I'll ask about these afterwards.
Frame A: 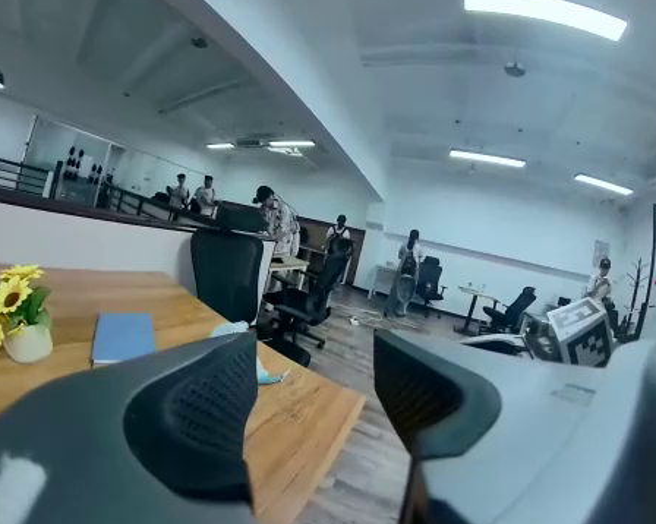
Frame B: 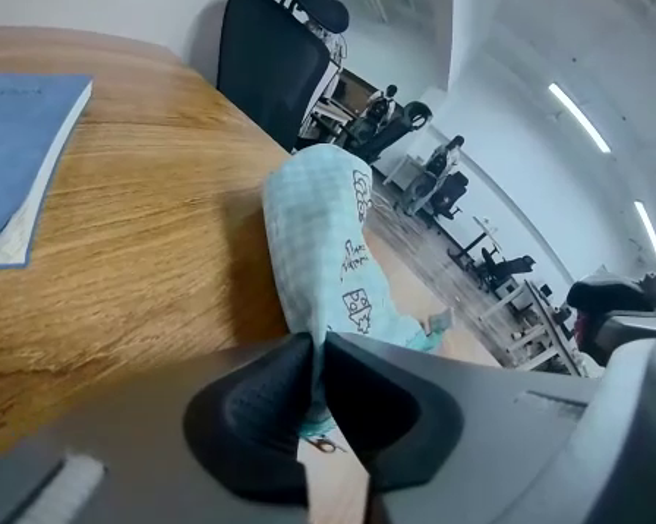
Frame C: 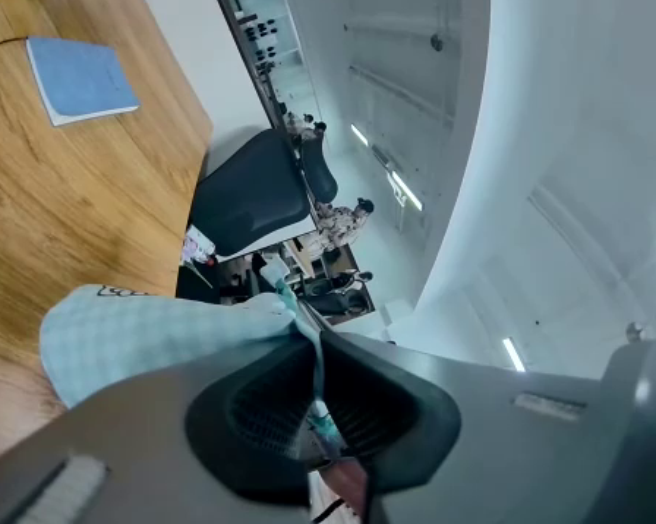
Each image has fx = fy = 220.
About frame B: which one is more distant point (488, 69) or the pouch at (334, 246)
point (488, 69)

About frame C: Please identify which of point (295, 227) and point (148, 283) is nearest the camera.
point (148, 283)

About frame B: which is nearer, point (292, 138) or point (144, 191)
point (144, 191)

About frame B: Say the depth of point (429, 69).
273.3 cm

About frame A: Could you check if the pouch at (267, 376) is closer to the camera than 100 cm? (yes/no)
yes

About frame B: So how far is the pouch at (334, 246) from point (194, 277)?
8.0 cm

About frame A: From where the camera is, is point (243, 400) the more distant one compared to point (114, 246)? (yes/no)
no

